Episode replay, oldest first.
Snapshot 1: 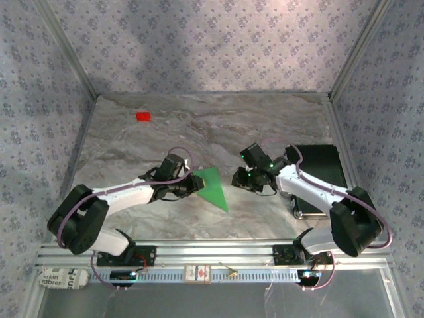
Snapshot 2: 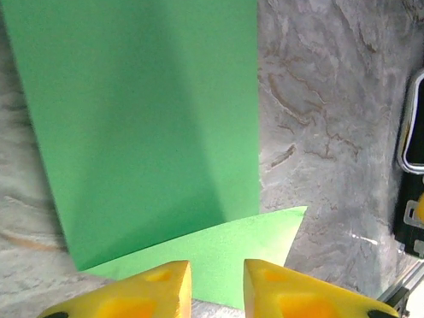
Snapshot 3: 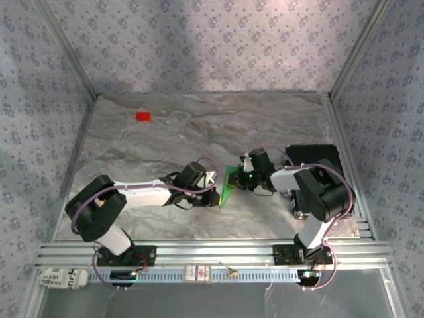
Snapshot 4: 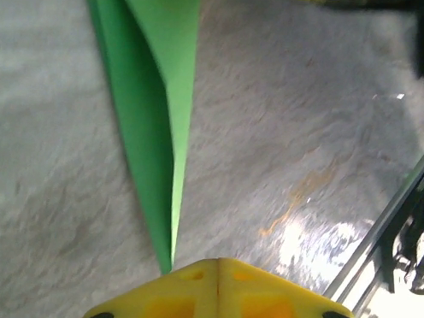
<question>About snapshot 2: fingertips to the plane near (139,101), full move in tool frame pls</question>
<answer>left: 28 millimetres, up: 35 millimetres, forward: 50 millimetres</answer>
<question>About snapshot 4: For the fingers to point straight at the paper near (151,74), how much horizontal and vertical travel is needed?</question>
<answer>left: 21 millimetres, up: 47 millimetres</answer>
